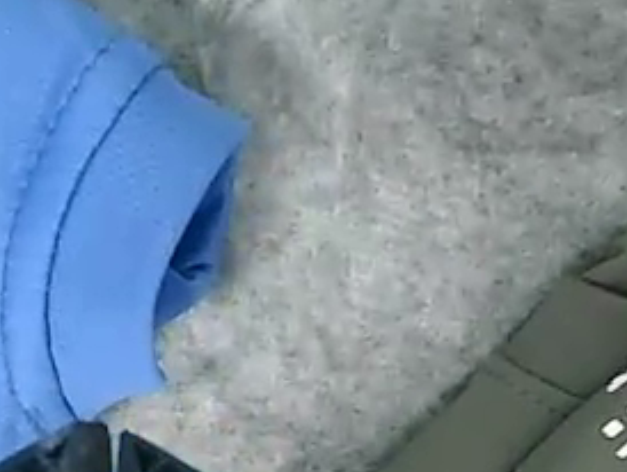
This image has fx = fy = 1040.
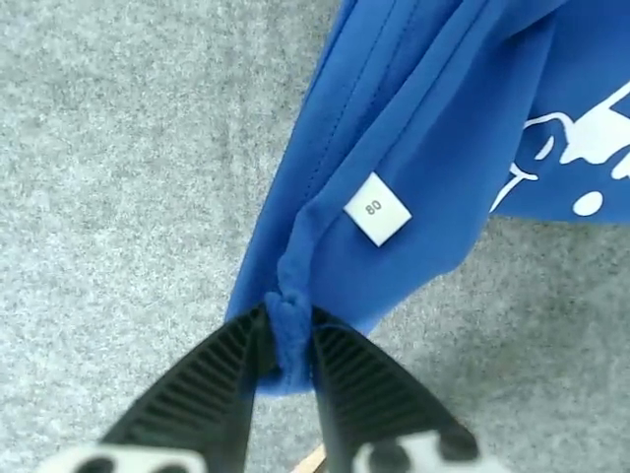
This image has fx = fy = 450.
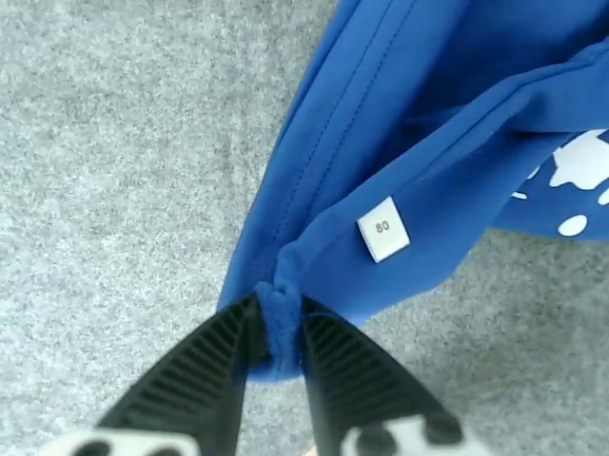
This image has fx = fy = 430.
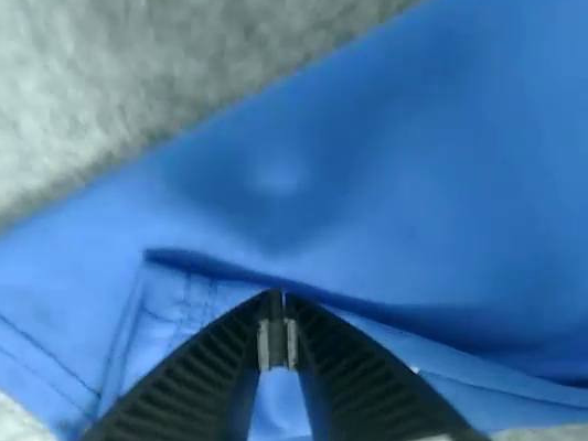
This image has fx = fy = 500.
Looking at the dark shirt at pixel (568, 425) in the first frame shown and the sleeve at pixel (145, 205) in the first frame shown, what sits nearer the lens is the sleeve.
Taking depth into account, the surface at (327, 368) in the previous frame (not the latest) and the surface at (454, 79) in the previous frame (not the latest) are 5.3 inches apart.
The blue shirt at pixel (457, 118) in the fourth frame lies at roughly 5.2 inches from the camera.
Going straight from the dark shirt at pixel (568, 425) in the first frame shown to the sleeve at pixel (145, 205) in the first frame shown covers 3.3 inches.
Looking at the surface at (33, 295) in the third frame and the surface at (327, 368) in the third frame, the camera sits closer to the surface at (327, 368) in the third frame.
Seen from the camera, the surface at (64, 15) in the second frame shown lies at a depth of 6.1 inches.
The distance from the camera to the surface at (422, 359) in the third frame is 9.3 inches.
